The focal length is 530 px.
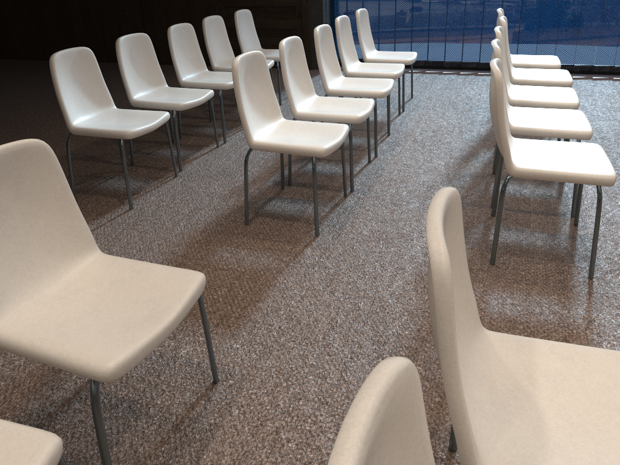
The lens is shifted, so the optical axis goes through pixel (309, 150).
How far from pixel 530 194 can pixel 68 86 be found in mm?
2849

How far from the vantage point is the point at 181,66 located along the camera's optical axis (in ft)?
14.2

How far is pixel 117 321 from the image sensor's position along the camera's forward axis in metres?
1.45

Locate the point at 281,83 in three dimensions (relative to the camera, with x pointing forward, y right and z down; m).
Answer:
(6.20, -0.34, -0.79)

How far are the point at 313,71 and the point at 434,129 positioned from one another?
107 inches

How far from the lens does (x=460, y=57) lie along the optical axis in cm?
644

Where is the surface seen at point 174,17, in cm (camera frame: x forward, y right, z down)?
(726, -185, -182)

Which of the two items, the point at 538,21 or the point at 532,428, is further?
the point at 538,21

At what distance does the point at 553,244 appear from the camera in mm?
2620

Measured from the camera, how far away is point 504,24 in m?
3.87

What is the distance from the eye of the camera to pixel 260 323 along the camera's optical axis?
2.13 m

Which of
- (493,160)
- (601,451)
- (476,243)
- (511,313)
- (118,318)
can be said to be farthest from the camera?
(493,160)

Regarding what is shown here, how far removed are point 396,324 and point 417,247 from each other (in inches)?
23.9

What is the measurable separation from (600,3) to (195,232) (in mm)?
5197

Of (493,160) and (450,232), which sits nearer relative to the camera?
(450,232)

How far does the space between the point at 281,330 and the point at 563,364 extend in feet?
3.68

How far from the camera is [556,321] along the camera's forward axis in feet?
6.82

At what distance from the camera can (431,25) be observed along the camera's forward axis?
640 centimetres

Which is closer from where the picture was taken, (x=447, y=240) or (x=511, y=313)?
(x=447, y=240)

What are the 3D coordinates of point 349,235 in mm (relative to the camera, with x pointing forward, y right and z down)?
(2771, 207, 442)

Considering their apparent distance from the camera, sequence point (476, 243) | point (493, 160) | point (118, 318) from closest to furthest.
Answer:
point (118, 318), point (476, 243), point (493, 160)

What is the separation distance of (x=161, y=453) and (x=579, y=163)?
204cm

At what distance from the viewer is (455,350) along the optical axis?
91 cm
